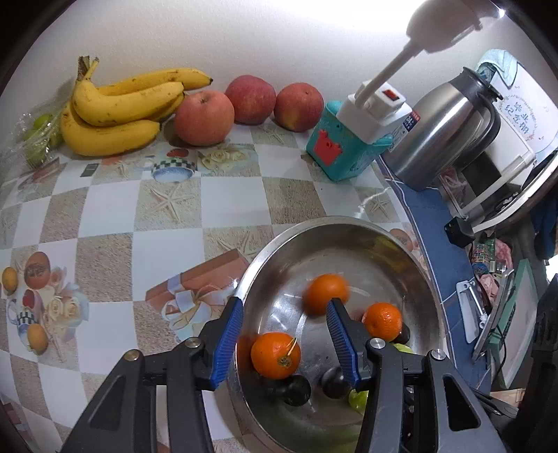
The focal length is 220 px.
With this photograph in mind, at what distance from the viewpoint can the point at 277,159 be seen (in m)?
0.251

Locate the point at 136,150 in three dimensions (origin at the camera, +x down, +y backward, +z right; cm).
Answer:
(-11.4, -19.5, -17.5)

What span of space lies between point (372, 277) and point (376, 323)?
0.065m

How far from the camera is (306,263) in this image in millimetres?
196

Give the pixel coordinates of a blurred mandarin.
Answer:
(324,294)

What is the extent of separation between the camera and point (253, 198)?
0.214m

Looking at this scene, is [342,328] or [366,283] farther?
[366,283]

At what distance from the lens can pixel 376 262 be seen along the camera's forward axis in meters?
0.222

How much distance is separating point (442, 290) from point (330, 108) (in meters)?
0.301

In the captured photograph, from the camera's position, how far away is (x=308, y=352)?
0.167 metres

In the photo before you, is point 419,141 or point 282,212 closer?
point 282,212

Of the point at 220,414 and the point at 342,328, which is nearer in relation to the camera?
the point at 342,328

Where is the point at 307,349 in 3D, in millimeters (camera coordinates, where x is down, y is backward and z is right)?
(89, -168, 21)

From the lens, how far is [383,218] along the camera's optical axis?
27.1cm

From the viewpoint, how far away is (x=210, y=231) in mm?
184

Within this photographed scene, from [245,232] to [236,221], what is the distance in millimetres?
14

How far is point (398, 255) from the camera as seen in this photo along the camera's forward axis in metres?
0.214

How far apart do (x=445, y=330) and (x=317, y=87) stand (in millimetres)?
450
